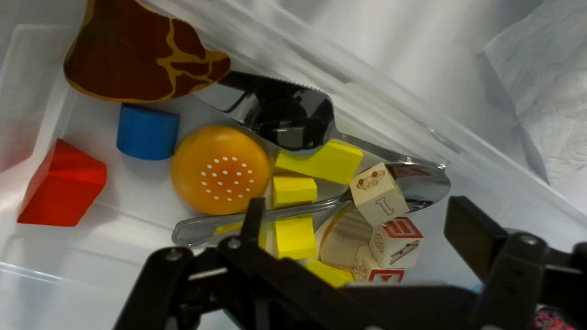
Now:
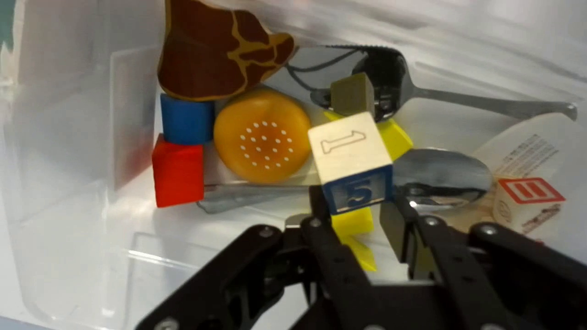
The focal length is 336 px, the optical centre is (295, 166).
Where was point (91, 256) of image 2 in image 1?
out of view
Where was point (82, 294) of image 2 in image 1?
out of view
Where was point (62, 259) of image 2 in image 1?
out of view
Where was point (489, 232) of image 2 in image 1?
on the gripper
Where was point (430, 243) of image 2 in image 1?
on the gripper
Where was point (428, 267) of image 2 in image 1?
on the gripper
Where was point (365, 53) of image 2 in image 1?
[298, 92]
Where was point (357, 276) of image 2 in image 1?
on the gripper
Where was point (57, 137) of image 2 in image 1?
out of view
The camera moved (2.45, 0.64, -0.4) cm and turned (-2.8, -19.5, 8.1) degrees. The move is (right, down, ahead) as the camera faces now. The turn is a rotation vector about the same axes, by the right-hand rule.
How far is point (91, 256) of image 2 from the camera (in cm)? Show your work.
In image 1: out of view, so can't triangulate
Depth by eye ≈ 31.6 cm
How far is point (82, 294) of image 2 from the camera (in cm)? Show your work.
In image 1: out of view, so can't triangulate
Depth by eye ≈ 33.5 cm
